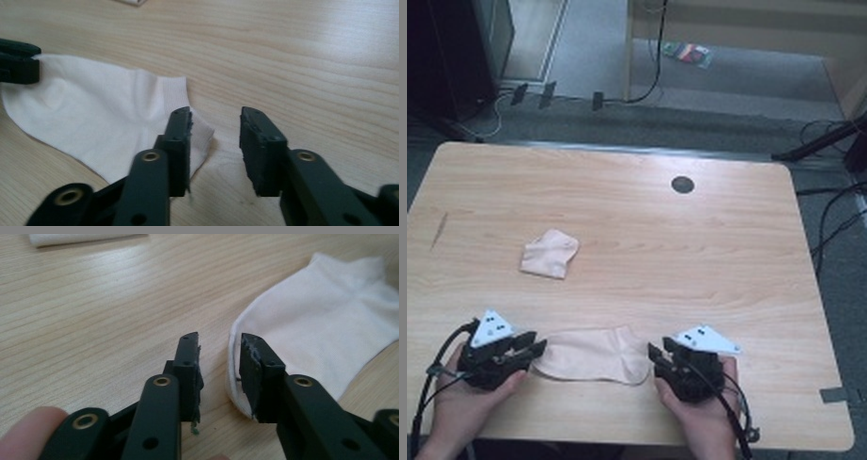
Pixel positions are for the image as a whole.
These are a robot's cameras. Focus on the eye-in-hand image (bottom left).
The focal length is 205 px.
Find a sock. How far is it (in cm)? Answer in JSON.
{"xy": [328, 322], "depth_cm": 14.3}
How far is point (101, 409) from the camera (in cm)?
6.1
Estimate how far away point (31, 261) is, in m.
0.137
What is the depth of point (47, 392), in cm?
10.0
